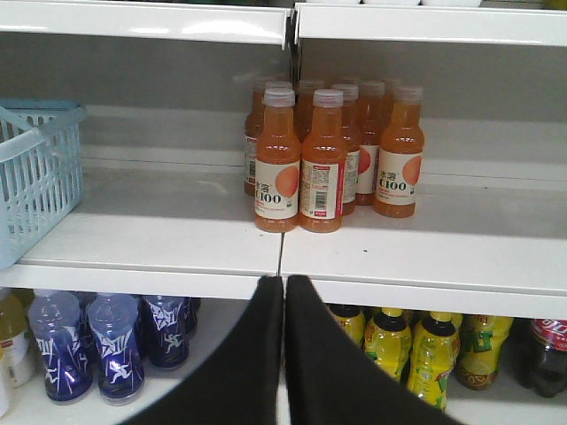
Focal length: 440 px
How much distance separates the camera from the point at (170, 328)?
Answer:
75.2 centimetres
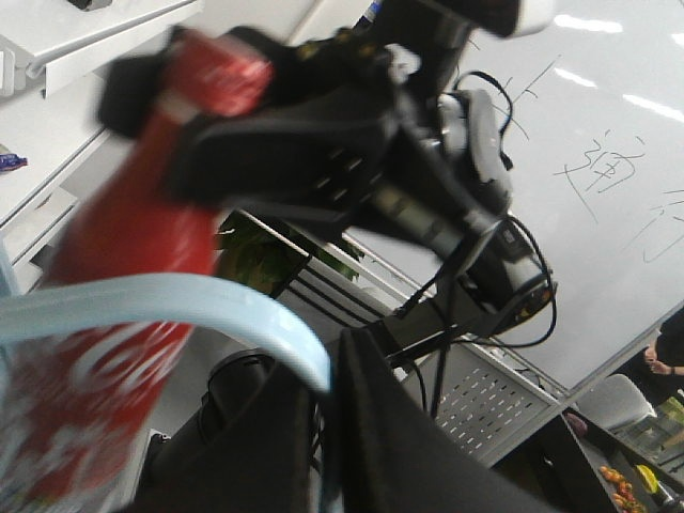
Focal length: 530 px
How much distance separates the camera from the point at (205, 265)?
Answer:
16.7 centimetres
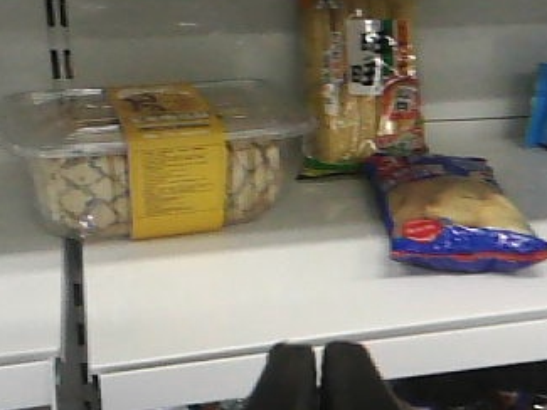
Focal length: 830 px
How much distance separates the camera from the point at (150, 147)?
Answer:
62.2 centimetres
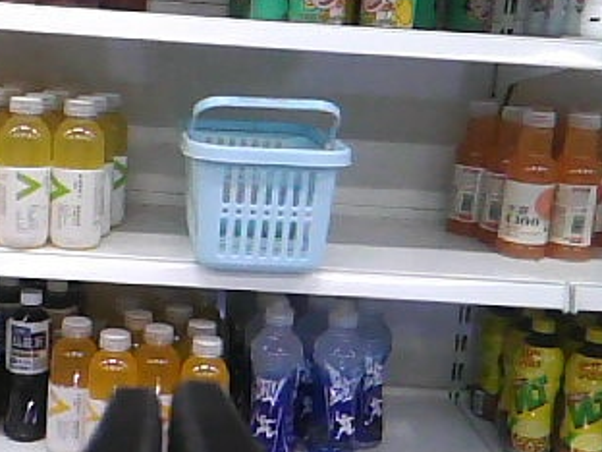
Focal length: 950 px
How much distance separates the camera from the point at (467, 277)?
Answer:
122.4 centimetres
